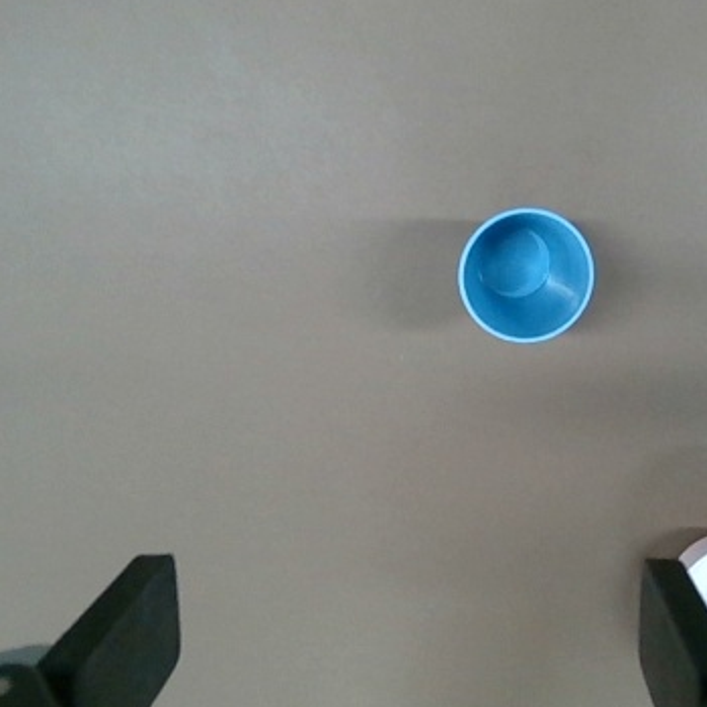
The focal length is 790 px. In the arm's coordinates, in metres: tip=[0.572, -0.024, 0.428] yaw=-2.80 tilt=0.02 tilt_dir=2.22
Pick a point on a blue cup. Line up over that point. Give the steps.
Blue cup: pixel (525, 264)
Where the gripper would land: (441, 330)
Gap right in the picture ≈ 0.062 m
Gap up in the picture ≈ 0.049 m
Picture right, in the arm's axes = (cos(yaw), sin(yaw)) = (cos(-2.80), sin(-2.80)) = (-0.942, -0.335)
Picture up, in the arm's axes = (-sin(yaw), cos(yaw)) = (0.335, -0.942)
Move = gap right * picture right + gap up * picture up = 0.062 * (-0.942, -0.335) + 0.049 * (0.335, -0.942) = (-0.042, -0.067) m
Target = tip + move = (0.572, -0.024) + (-0.042, -0.067) = (0.530, -0.091) m
Distance to move = sqrt((-0.042)^2 + (-0.067)^2) = 0.079 m
Lined up already (within 0.02 m)? 0.079 >= 0.02, so no
